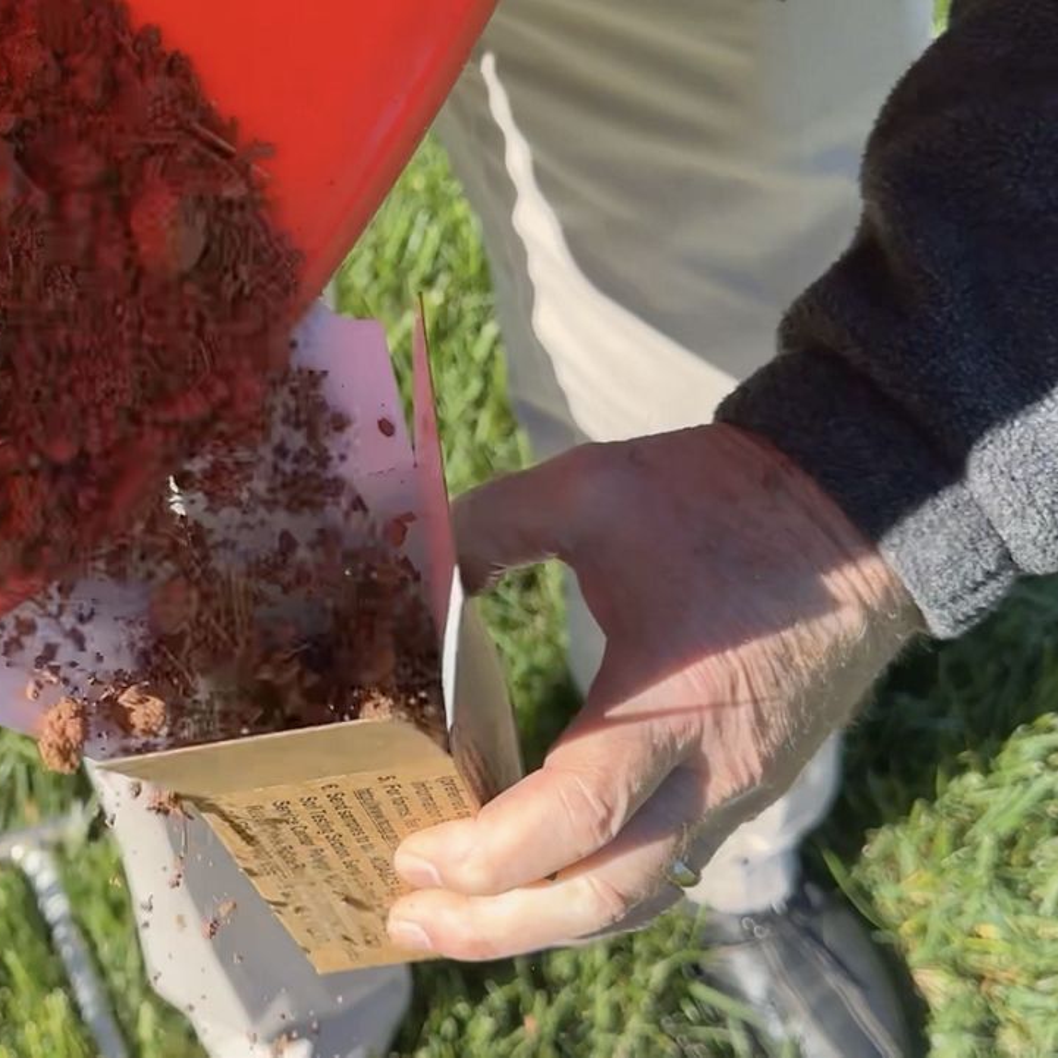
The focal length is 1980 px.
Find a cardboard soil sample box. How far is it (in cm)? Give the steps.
Position in the image: (348, 765)
Edge pixels: (275, 911), (421, 326)
Size in the image = sqrt((421 - 275)^2 + (911 - 326)^2) = 603 px
Actual size ≈ 17.4 cm
Distance = focal length * actual size / size in the image = 1980 * 17.4 / 603 = 57.1 cm
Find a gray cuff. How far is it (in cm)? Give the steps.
Position in the image: (881, 482)
Edge pixels: (768, 366), (998, 602)
Size in the image = sqrt((998 - 768)^2 + (602 - 366)^2) = 330 px
Actual size ≈ 9.1 cm
Distance = focal length * actual size / size in the image = 1980 * 9.1 / 330 = 54.6 cm
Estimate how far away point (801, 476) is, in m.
0.555
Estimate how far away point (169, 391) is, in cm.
51.3
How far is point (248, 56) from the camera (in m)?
0.539
